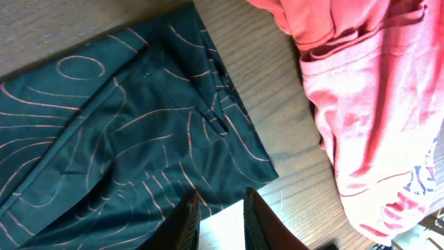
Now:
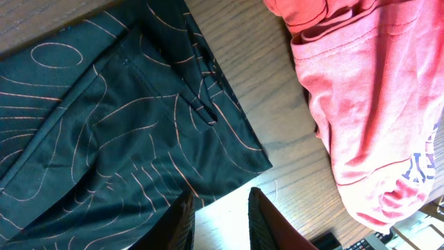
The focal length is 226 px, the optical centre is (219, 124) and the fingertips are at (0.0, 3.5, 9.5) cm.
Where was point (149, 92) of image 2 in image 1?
[166, 104]
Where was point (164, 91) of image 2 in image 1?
[181, 103]
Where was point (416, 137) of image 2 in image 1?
[416, 151]
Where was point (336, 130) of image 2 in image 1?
[341, 143]
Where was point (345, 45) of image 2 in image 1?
[351, 63]
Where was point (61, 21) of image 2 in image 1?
[86, 36]
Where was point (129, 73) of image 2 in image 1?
[149, 85]
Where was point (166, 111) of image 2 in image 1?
[181, 122]
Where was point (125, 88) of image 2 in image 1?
[144, 100]
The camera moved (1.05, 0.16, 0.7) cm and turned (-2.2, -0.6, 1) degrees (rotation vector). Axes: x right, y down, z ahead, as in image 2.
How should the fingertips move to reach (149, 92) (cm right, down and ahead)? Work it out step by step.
Match in image 1: (166, 104)
Lens distortion: small
Corrected for the turn = (166, 104) rotated by (2.2, 0.6, -1) degrees = (168, 96)
Shift in x = 168 - 149 = 19 px
Pixels from centre = 168 - 219 = -51 px
Depth = (focal length · move right - pixels from centre · move ahead) / shift = (226 · 1.05 - (-51) · 0.7) / 19 = (237.3 - (-35.7)) / 19 = 273 / 19 = 14.4 cm
Right of the camera = (x - centre x) · depth / focal length = (149 - 219) · 14.4 / 226 = -4.5 cm
Down from the camera = (y - centre y) · depth / focal length = (92 - 124) · 14.4 / 226 = -2.0 cm
Offset = (right, down, depth) - fingertips = (-4.5, -2.0, 14.4) - (0.0, 3.5, 9.5) = (-4.5, -5.5, 4.9) cm
Would closing now pinch that exact spot? no
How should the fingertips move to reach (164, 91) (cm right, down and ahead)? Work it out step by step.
Match in image 1: (181, 103)
Lens distortion: small
Corrected for the turn = (181, 103) rotated by (2.2, 0.6, -1) degrees = (183, 95)
Shift in x = 183 - 164 = 19 px
Pixels from centre = 183 - 219 = -36 px
Depth = (focal length · move right - pixels from centre · move ahead) / shift = (226 · 1.05 - (-36) · 0.7) / 19 = (237.3 - (-25.2)) / 19 = 262.5 / 19 = 13.8 cm
Right of the camera = (x - centre x) · depth / focal length = (164 - 219) · 13.8 / 226 = -3.4 cm
Down from the camera = (y - centre y) · depth / focal length = (91 - 124) · 13.8 / 226 = -2.0 cm
Offset = (right, down, depth) - fingertips = (-3.4, -2.0, 13.8) - (0.0, 3.5, 9.5) = (-3.4, -5.5, 4.3) cm
Would closing now pinch that exact spot? no
